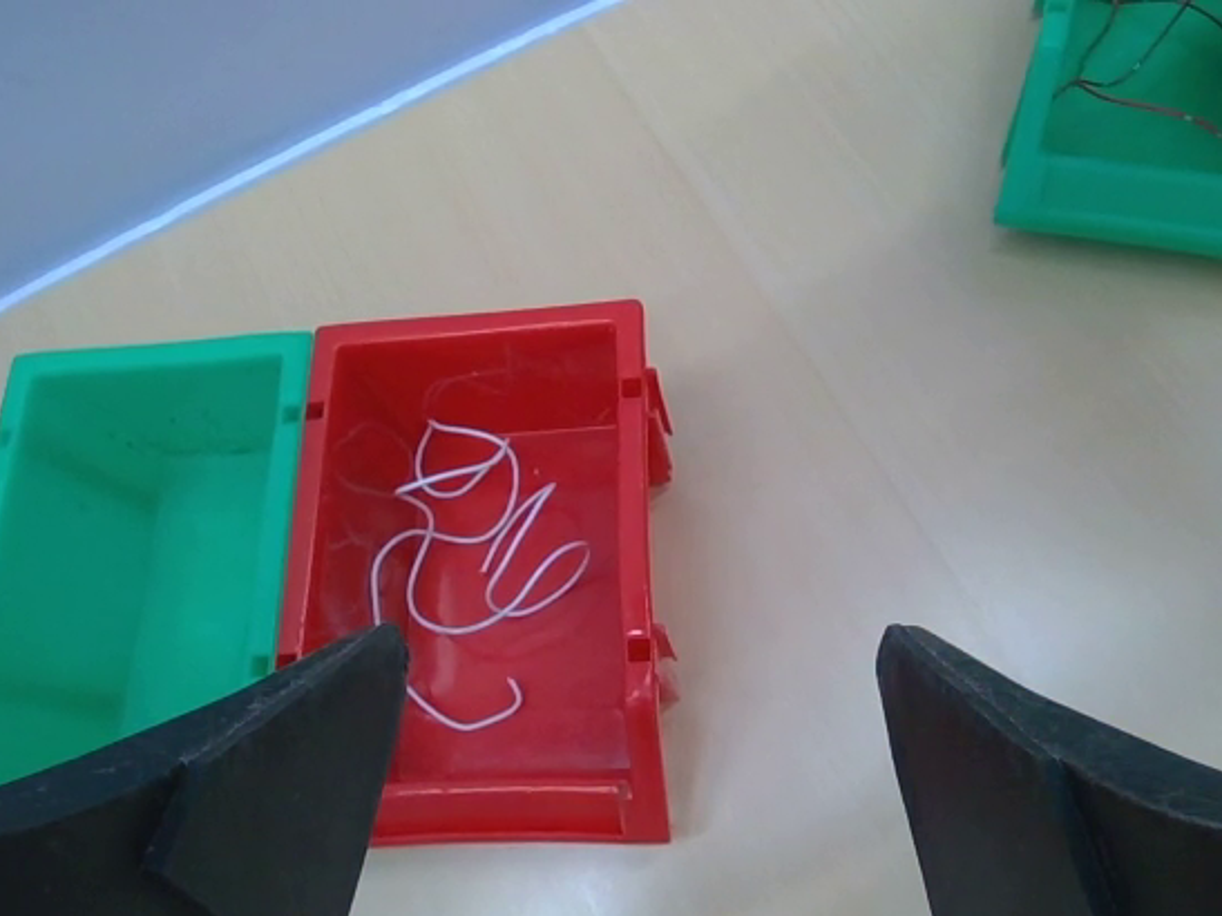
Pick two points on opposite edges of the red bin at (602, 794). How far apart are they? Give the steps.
Actual size ≈ 17.9 cm
Edges: (472, 315), (479, 840)
Size in the image = √((479 - 472)² + (840 - 315)²) = 525 px
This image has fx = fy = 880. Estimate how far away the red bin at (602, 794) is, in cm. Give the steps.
Depth = focal length × actual size / size in the image = 880 × 17.9 / 525 = 30.0 cm
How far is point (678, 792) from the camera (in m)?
0.32
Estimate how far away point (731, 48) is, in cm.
43.5
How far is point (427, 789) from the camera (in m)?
0.29
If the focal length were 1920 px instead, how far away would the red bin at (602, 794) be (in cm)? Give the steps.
Depth = focal length × actual size / size in the image = 1920 × 17.9 / 525 = 65.5 cm
